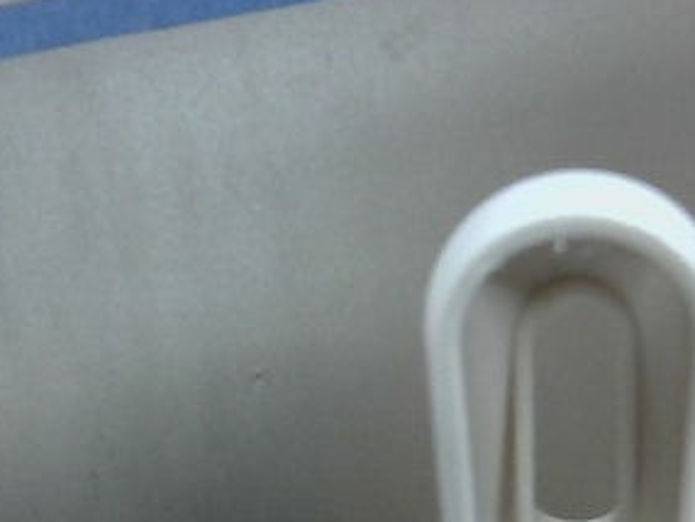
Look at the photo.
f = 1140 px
**If I'm looking through this camera, how far away is pixel (x=564, y=279)? A rough figure will do.**
14 cm

**distance from camera to pixel (x=584, y=120)? A rough figure will do.**
21 cm

**distance camera pixel (x=174, y=357)
A rough figure will do.**
24 cm

**For this image, determine the depth of pixel (x=262, y=93). A rough figure will do.**
23 cm

**Measure pixel (x=564, y=279) to pixel (x=301, y=164), straight line. A rough figure will do.**
9 cm

**Tell me the distance from the viewpoint to pixel (x=301, y=164). A rough figure will do.**
23 cm

**Where along the depth axis is pixel (x=593, y=501), counting from the camera? A rough figure will do.**
21 cm

